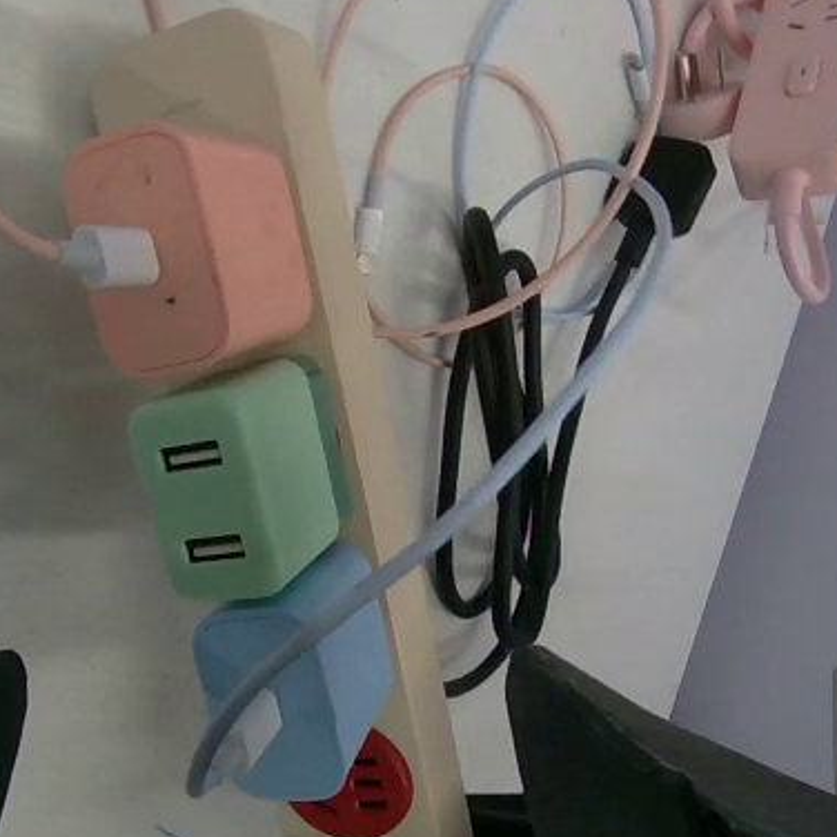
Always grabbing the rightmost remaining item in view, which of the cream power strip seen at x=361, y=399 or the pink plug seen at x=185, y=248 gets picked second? The pink plug.
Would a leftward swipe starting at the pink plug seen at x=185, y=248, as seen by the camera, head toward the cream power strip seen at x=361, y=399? No.
